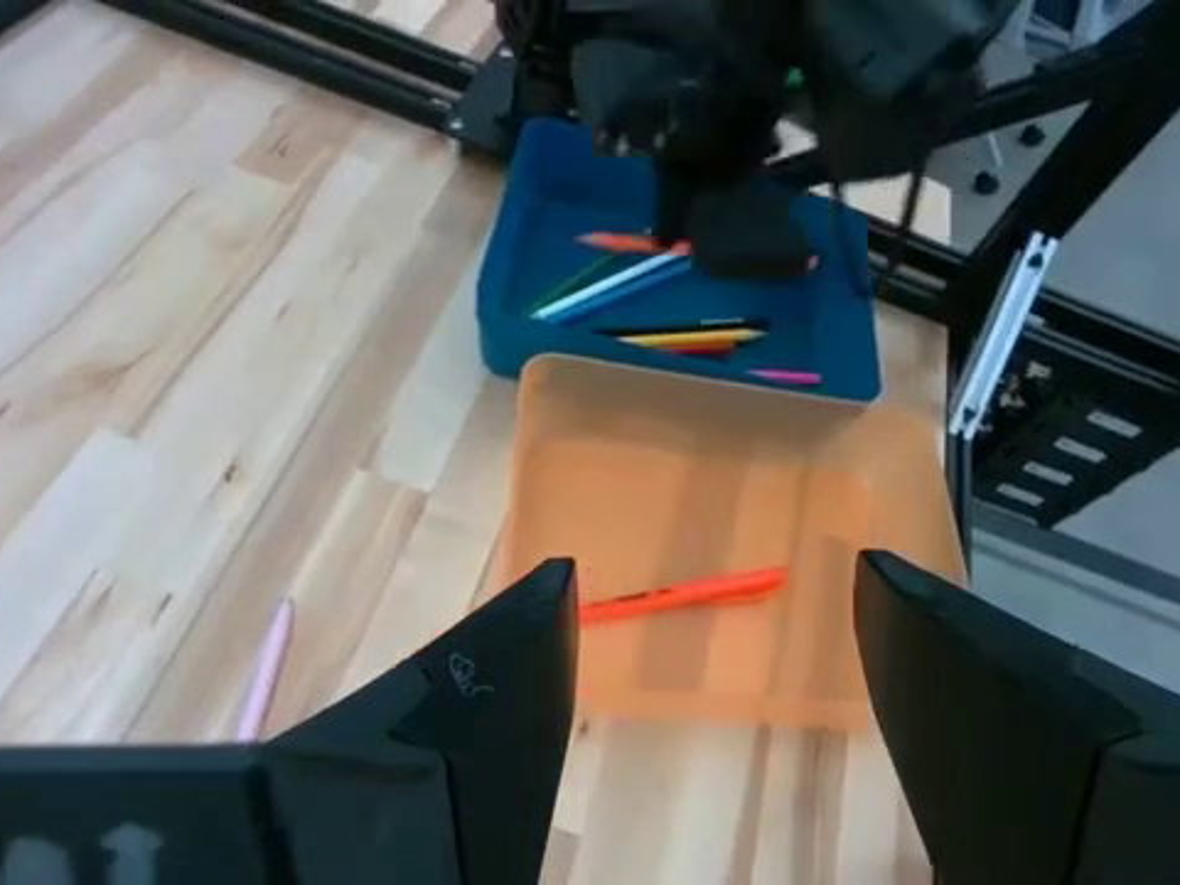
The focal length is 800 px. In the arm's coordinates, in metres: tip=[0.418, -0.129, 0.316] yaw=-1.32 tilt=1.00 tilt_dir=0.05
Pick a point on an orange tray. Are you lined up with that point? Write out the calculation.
Orange tray: at (689, 478)
Going straight down, the gripper lands at: (458, 881)
Offset right in the image: about 0.114 m
Offset up in the image: about 0.230 m
Image right, in the arm's axes = (cos(yaw), sin(yaw)) = (cos(-1.32), sin(-1.32)) = (0.248, -0.969)
Image up, in the arm's axes = (-sin(yaw), cos(yaw)) = (0.969, 0.248)
Move = offset right * image right + offset up * image up = 0.114 * (0.248, -0.969) + 0.230 * (0.969, 0.248) = (0.251, -0.053) m
New position = tip + move = (0.418, -0.129) + (0.251, -0.053) = (0.669, -0.182) m
Distance to move = sqrt(0.251^2 + (-0.053)^2) = 0.257 m
Lined up (within 0.02 m)? 0.257 >= 0.02, so no
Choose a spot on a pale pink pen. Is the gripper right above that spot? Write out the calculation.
Pale pink pen: at (264, 687)
Going straight down, the gripper lands at: (458, 881)
Offset right in the image: about -0.102 m
Offset up in the image: about 0.078 m
Image right, in the arm's axes = (cos(yaw), sin(yaw)) = (cos(-1.32), sin(-1.32)) = (0.248, -0.969)
Image up, in the arm's axes = (-sin(yaw), cos(yaw)) = (0.969, 0.248)
Move = offset right * image right + offset up * image up = -0.102 * (0.248, -0.969) + 0.078 * (0.969, 0.248) = (0.050, 0.118) m
New position = tip + move = (0.418, -0.129) + (0.050, 0.118) = (0.468, -0.011) m
Distance to move = sqrt(0.050^2 + 0.118^2) = 0.128 m
Lined up (within 0.02 m)? 0.128 >= 0.02, so no
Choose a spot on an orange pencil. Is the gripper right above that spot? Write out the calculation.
Orange pencil: at (733, 588)
Going straight down, the gripper lands at: (458, 881)
Offset right in the image: about 0.137 m
Offset up in the image: about 0.155 m
Image right, in the arm's axes = (cos(yaw), sin(yaw)) = (cos(-1.32), sin(-1.32)) = (0.248, -0.969)
Image up, in the arm's axes = (-sin(yaw), cos(yaw)) = (0.969, 0.248)
Move = offset right * image right + offset up * image up = 0.137 * (0.248, -0.969) + 0.155 * (0.969, 0.248) = (0.184, -0.094) m
New position = tip + move = (0.418, -0.129) + (0.184, -0.094) = (0.602, -0.223) m
Distance to move = sqrt(0.184^2 + (-0.094)^2) = 0.207 m
Lined up (within 0.02 m)? 0.207 >= 0.02, so no
